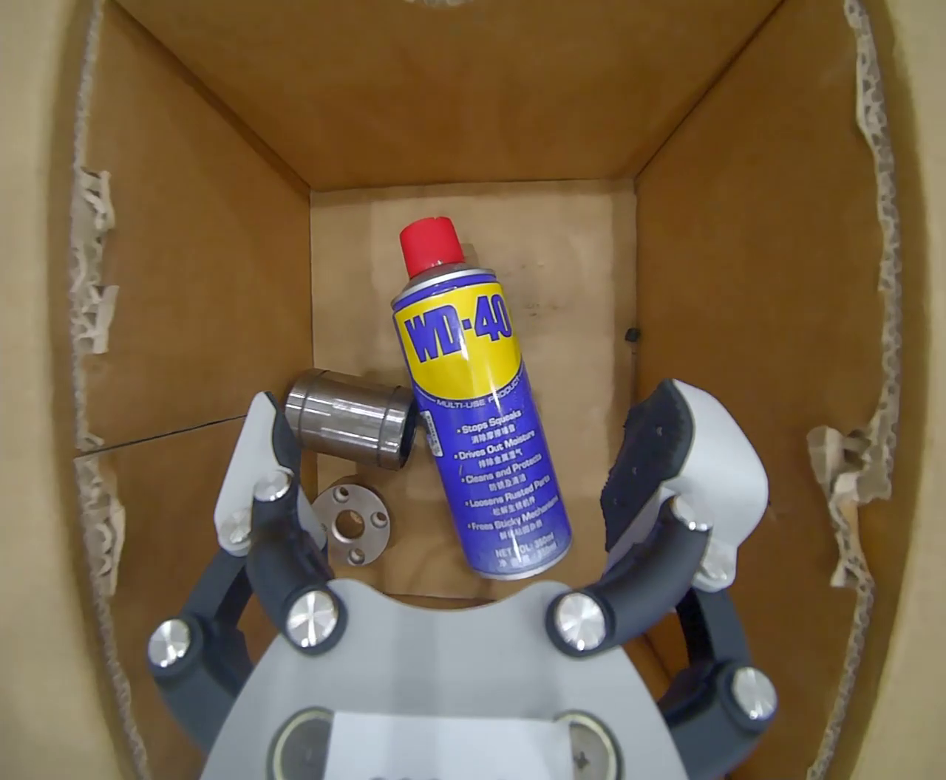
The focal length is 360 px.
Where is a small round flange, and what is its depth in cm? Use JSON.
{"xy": [354, 520], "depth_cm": 24.0}
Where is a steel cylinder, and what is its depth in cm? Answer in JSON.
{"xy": [348, 430], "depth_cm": 20.6}
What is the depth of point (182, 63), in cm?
12.8
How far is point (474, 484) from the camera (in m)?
0.182
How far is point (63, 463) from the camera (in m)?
0.098
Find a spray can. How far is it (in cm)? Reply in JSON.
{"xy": [477, 414], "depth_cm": 17.7}
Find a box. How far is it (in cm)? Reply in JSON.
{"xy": [474, 90], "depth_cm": 14.8}
